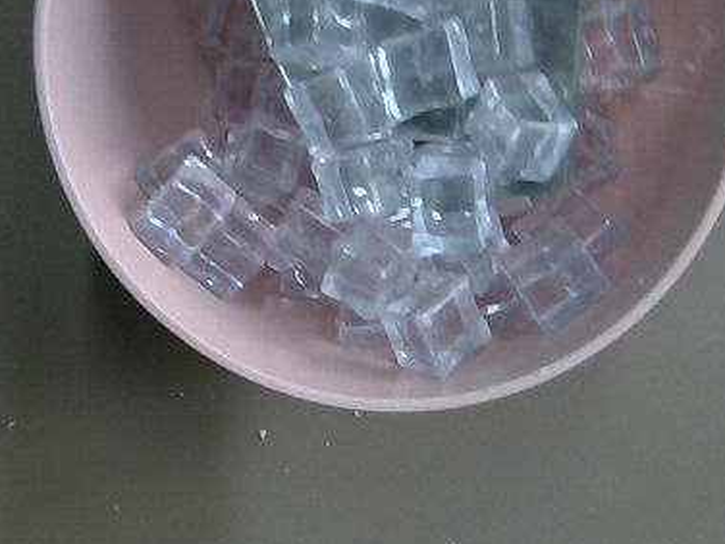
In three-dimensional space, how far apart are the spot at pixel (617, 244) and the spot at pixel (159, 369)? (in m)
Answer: 0.177
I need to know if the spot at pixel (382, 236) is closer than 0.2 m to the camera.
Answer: No
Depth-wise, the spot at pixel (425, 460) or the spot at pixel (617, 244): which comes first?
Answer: spot at pixel (617, 244)
